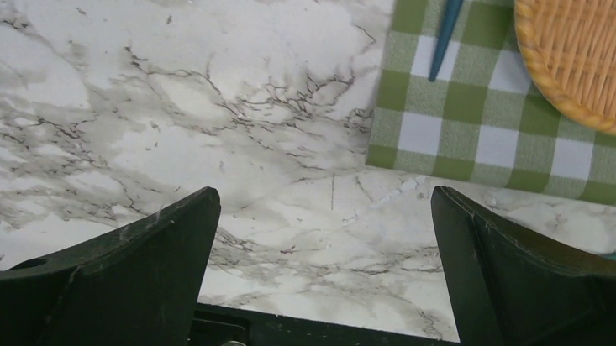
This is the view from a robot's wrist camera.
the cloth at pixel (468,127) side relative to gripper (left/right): Right.
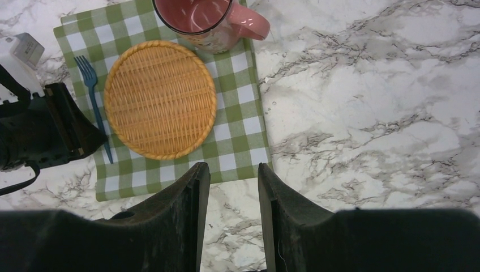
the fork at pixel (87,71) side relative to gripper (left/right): Left.
